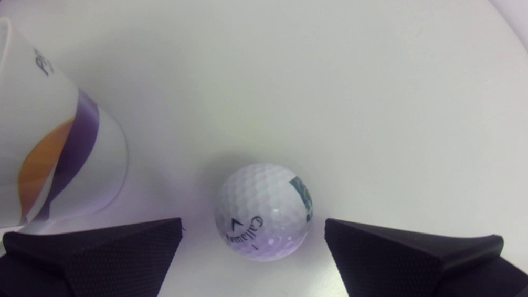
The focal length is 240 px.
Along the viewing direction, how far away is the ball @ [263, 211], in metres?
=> Approximately 0.092m.
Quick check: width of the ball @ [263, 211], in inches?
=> Approximately 1.6in.
